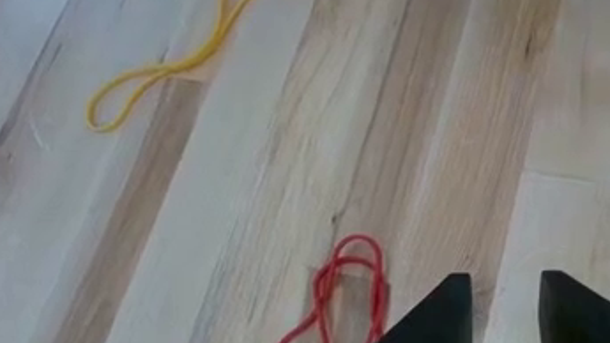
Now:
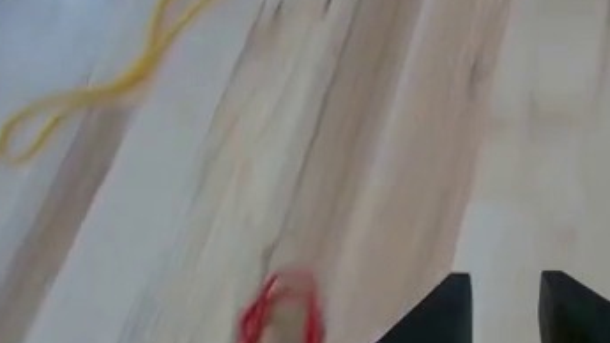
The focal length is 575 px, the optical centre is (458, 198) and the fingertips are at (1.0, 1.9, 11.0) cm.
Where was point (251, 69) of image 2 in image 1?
[316, 42]
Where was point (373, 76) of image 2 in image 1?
[431, 51]
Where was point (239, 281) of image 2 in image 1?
[311, 245]
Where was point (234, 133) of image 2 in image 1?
[301, 105]
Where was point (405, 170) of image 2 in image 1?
[463, 141]
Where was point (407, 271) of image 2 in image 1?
[466, 236]
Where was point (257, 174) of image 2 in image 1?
[324, 144]
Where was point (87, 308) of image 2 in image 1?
[175, 269]
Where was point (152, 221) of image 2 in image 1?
[230, 189]
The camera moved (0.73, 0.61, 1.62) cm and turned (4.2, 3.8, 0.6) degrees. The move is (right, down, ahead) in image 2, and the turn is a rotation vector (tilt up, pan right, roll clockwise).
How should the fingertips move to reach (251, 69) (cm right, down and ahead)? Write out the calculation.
Match in image 1: (316, 42)
Lens distortion: small
Corrected for the turn = (316, 42) rotated by (-4.2, -3.8, -0.6) degrees = (276, 86)
Disparity in x = 276 - 251 = 25 px
Pixels from centre = 276 - 458 = -182 px
Depth = (focal length * move right - pixels from centre * move ahead) / disparity = (575 * 0.73 - (-182) * 1.62) / 25 = (419.75 - (-294.84)) / 25 = 714.59 / 25 = 28.6 cm
Right of the camera = (x - centre x) * depth / focal length = (251 - 458) * 28.6 / 575 = -10.3 cm
Down from the camera = (y - centre y) * depth / focal length = (69 - 198) * 28.6 / 575 = -6.4 cm
Offset = (right, down, depth) - fingertips = (-10.3, -6.4, 28.6) - (1.0, 1.9, 11.0) = (-11.3, -8.3, 17.6) cm
Between the fingers? no
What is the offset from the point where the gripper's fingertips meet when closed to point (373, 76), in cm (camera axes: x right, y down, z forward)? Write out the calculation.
Match in image 1: (431, 51)
Lens distortion: small
Corrected for the turn = (431, 51) rotated by (-4.2, -3.8, -0.6) degrees = (392, 95)
Disparity in x = 392 - 373 = 19 px
Pixels from centre = 392 - 458 = -66 px
Depth = (focal length * move right - pixels from centre * move ahead) / disparity = (575 * 0.73 - (-66) * 1.62) / 19 = (419.75 - (-106.92)) / 19 = 526.67 / 19 = 27.7 cm
Right of the camera = (x - centre x) * depth / focal length = (373 - 458) * 27.7 / 575 = -4.1 cm
Down from the camera = (y - centre y) * depth / focal length = (76 - 198) * 27.7 / 575 = -5.9 cm
Offset = (right, down, depth) - fingertips = (-4.1, -5.9, 27.7) - (1.0, 1.9, 11.0) = (-5.1, -7.8, 16.7) cm
Between the fingers? no
